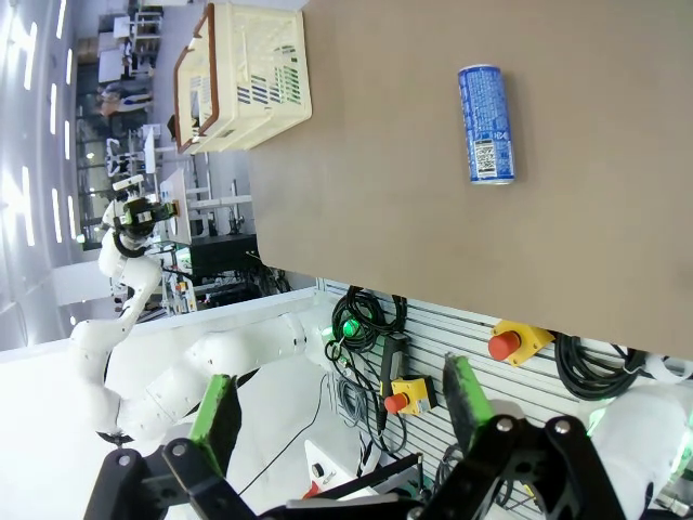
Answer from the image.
What is the depth value of point x=259, y=249? Answer: 1.116 metres
how far between point x=259, y=249 and point x=341, y=155 Answer: 0.506 metres
Find the distance between point x=598, y=471 and point x=113, y=87. Answer: 7.619 metres
Camera distance of point x=341, y=155? Answer: 0.700 metres
Estimate the distance that separates point x=13, y=194 and point x=408, y=378. Answer: 4.342 metres
